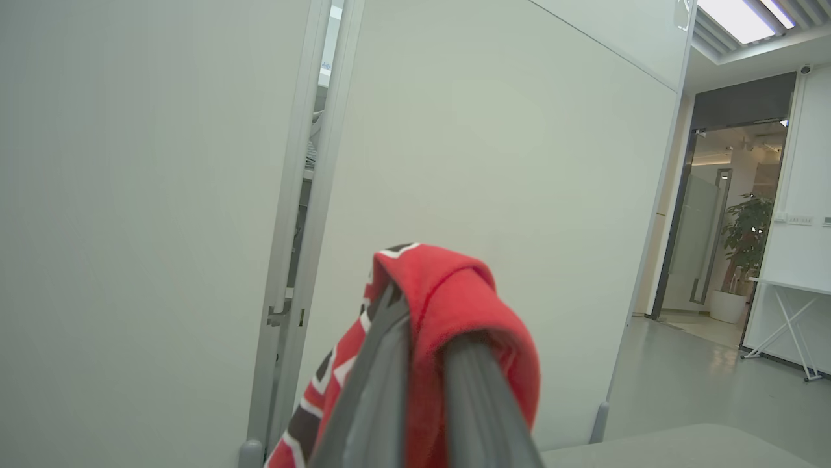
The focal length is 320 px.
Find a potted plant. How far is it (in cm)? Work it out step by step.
Position in the image: (746, 240)
Endpoints: (724, 321), (753, 193)
Apparent size = sqrt((753 - 724)^2 + (321 - 193)^2) = 131 px
Real size ≈ 153.7 cm
Depth = focal length * real size / apparent size = 320 * 153.7 / 131 = 375.5 cm
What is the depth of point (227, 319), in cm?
55.3
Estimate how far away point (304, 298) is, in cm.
60.1
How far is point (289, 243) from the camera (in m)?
0.581
